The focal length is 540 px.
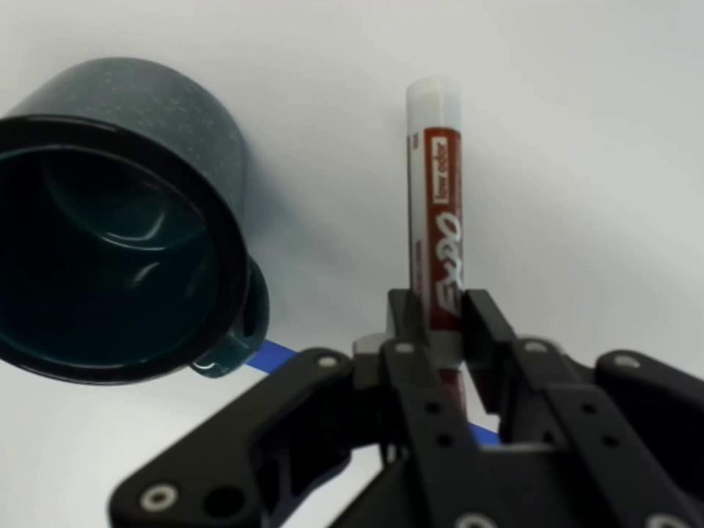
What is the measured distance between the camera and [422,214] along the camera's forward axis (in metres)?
0.172

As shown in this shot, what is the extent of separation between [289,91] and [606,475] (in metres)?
0.202

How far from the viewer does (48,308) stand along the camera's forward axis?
7.43 inches

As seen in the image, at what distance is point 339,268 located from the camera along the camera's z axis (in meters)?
0.293

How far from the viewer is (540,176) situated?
276 mm

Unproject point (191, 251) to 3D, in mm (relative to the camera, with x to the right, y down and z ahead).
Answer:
(-71, -5, 234)

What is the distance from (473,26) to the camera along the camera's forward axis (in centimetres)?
23.2

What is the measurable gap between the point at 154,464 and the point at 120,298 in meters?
0.140

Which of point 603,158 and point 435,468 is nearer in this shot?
point 435,468

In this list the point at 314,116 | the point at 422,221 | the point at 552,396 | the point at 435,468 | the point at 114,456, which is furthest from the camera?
the point at 114,456

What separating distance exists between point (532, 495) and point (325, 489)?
1.083ft

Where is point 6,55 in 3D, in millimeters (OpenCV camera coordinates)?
(-142, -86, 217)

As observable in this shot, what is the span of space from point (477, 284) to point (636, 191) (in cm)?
9.5

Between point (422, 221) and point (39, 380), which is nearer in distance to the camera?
point (422, 221)

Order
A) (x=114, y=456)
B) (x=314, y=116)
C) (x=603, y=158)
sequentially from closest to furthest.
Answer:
1. (x=314, y=116)
2. (x=603, y=158)
3. (x=114, y=456)

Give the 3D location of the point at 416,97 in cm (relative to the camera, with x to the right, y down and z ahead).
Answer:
(2.1, -5.4, 17.5)

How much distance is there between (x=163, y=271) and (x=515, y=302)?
0.654ft

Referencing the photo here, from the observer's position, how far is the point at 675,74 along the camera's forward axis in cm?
25.4

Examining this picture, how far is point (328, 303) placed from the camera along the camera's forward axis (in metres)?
0.305

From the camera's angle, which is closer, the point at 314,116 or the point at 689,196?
the point at 314,116

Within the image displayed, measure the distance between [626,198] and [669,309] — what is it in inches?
3.63

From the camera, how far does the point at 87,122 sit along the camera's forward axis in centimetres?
14.6

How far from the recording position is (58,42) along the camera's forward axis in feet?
0.712
